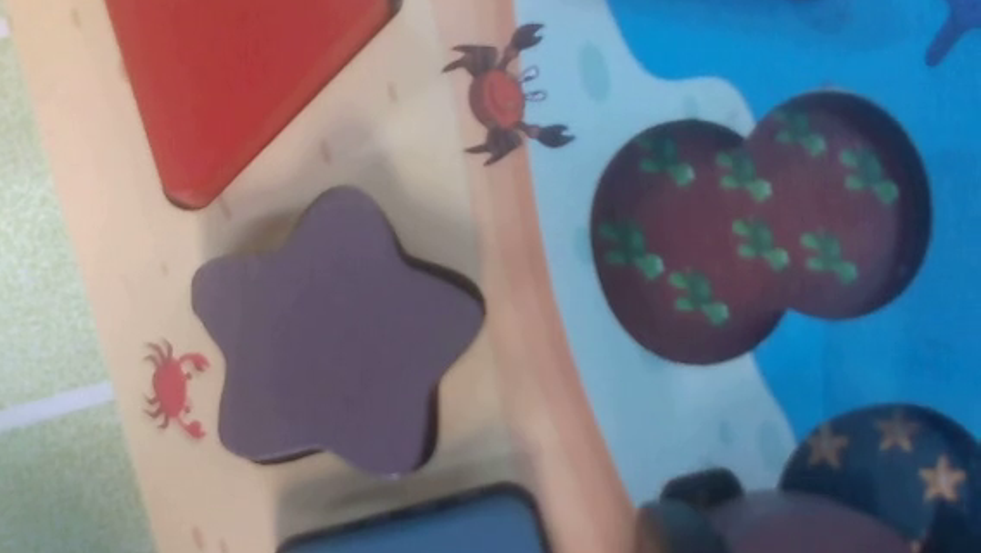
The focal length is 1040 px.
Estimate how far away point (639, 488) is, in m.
0.129
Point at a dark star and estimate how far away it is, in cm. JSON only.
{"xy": [330, 341], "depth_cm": 12.3}
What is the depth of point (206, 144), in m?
0.126
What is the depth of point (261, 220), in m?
0.130
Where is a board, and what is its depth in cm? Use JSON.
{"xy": [541, 284], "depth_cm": 12.9}
